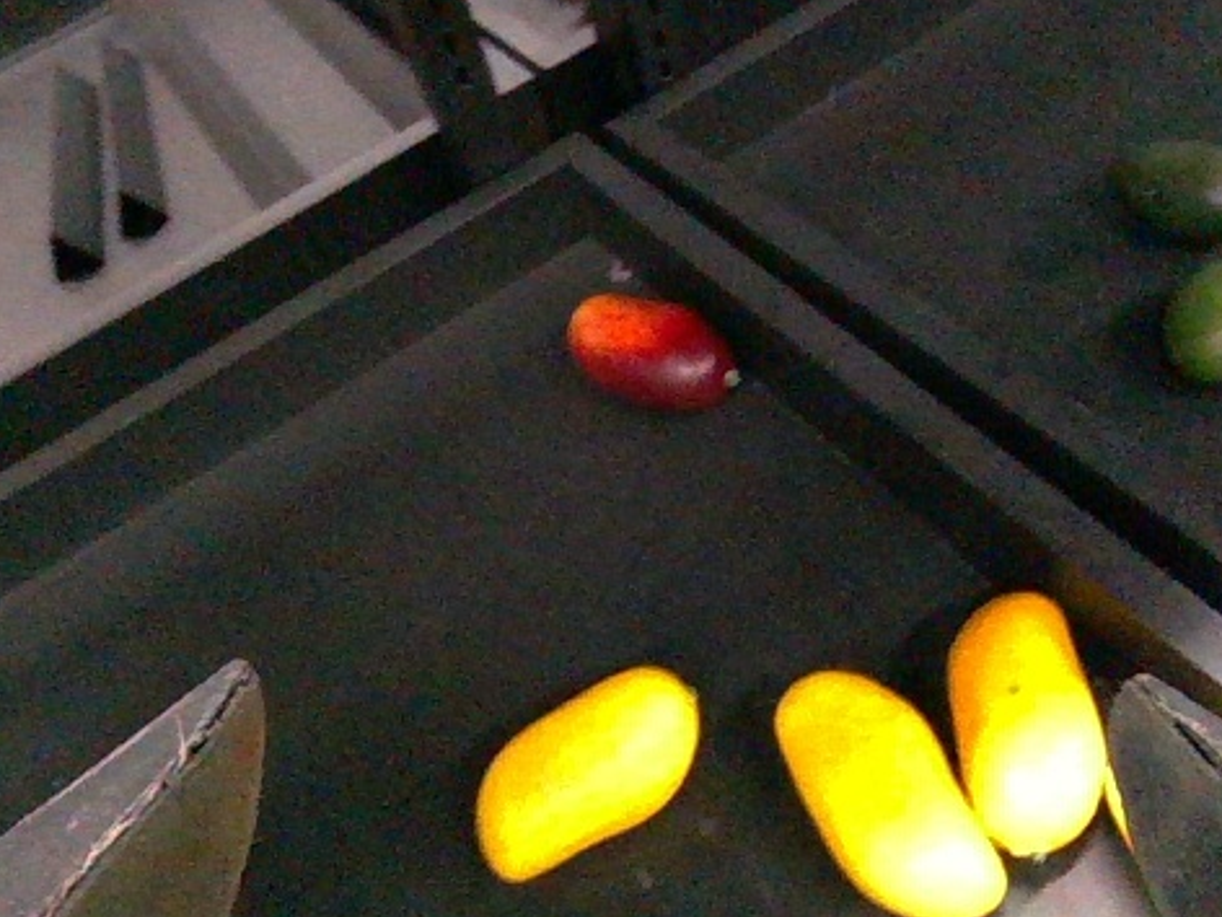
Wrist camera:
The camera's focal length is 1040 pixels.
Query: What's the actual width across the red mango? No need to be exact.
Result: Something like 7 centimetres.
Query: From end to end, how long is the red mango? No need to be exact.
Result: 11 centimetres end to end.
Query: Estimate depth: the red mango. No need to be exact.
Result: 63 centimetres, roughly.
